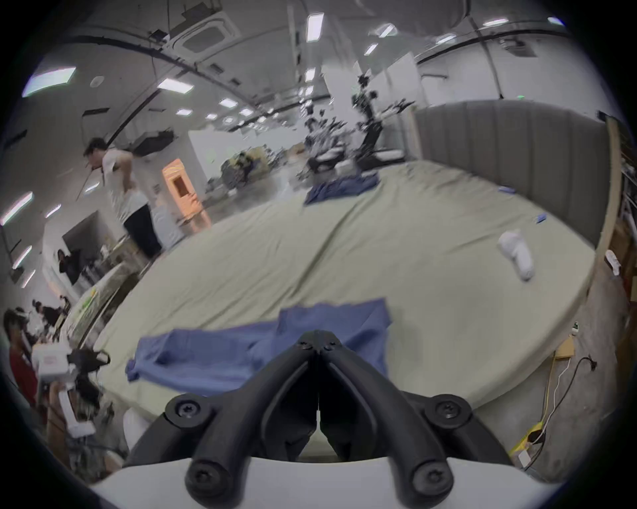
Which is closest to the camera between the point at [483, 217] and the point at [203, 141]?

point at [483, 217]

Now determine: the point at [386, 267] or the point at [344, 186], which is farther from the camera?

point at [344, 186]

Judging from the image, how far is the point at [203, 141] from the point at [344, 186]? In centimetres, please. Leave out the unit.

740.0

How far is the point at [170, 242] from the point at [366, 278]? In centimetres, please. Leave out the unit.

312.9

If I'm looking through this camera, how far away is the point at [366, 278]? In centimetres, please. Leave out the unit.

35.1

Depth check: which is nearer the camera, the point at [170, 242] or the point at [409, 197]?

point at [409, 197]

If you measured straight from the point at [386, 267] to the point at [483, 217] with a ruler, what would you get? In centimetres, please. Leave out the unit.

32.0

